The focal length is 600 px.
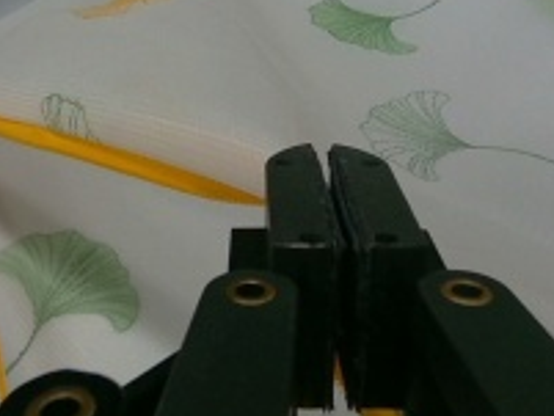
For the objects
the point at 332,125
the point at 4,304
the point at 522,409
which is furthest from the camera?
the point at 332,125

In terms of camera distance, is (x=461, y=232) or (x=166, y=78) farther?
(x=166, y=78)

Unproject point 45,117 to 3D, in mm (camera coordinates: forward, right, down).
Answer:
(224, -88, -35)

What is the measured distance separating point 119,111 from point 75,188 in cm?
3.5

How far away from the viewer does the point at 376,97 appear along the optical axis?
223 millimetres

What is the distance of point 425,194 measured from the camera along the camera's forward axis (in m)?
0.195

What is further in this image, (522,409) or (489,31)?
(489,31)

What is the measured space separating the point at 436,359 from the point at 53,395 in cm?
4.0

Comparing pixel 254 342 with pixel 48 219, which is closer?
pixel 254 342

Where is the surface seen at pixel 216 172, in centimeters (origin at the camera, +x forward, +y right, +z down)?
(20.3, -2.1, -1.2)

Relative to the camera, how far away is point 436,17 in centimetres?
24.9

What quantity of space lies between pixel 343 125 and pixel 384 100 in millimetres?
20

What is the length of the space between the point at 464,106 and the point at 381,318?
15.8 cm

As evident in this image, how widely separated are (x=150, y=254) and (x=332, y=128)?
78 mm

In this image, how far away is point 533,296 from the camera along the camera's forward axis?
171 millimetres

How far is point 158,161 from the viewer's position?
0.683 feet

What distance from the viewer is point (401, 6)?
0.255m

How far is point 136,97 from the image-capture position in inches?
8.94

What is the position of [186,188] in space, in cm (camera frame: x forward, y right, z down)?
(20.2, -3.1, -0.7)

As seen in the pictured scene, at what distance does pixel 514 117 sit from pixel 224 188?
0.347 ft

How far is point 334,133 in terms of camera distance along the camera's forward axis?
0.213m

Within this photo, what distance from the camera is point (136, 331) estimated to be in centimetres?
17.2

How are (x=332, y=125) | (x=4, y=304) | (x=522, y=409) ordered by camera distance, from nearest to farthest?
(x=522, y=409)
(x=4, y=304)
(x=332, y=125)
